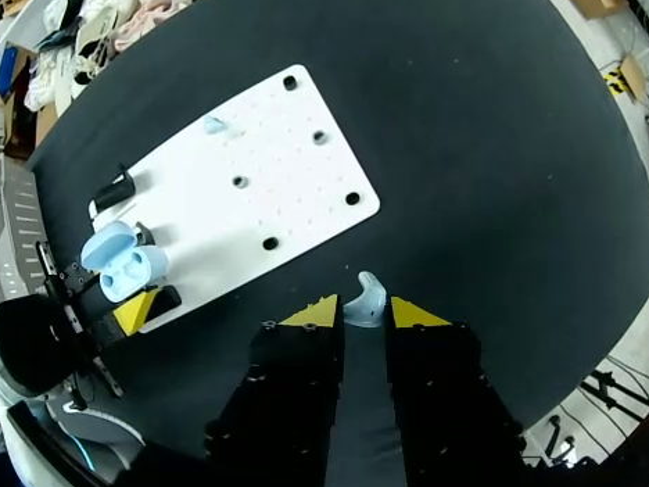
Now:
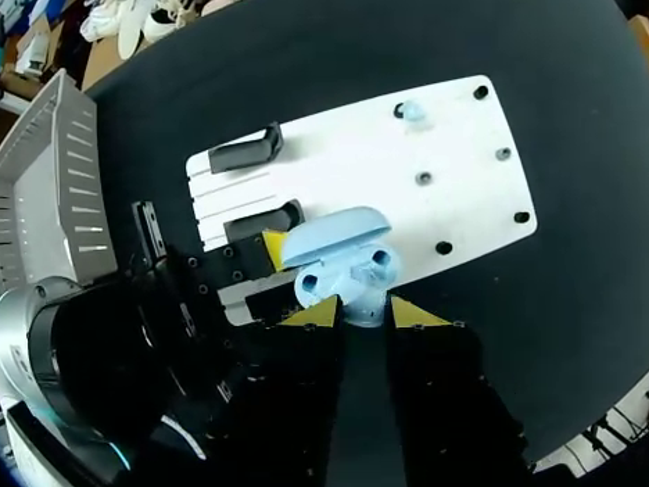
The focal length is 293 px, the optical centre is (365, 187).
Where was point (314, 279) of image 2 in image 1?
[110, 278]
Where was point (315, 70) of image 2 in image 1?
[158, 108]
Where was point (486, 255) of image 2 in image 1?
[323, 244]
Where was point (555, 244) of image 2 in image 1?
[409, 219]
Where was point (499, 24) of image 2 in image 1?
[324, 6]
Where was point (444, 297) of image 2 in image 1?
[293, 292]
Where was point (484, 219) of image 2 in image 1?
[310, 208]
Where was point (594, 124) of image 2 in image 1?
[455, 75]
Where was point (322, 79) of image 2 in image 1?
[163, 115]
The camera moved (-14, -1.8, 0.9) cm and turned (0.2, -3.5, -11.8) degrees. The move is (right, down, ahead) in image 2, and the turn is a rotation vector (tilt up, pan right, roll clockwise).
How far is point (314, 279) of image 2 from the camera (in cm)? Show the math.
Same point in image 1: (110, 278)
Lens distortion: too large to triangulate
Depth by eye ≈ 12.3 cm
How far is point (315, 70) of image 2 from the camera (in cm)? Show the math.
Same point in image 1: (158, 108)
Lens distortion: too large to triangulate
Depth by eye ≈ 25.6 cm
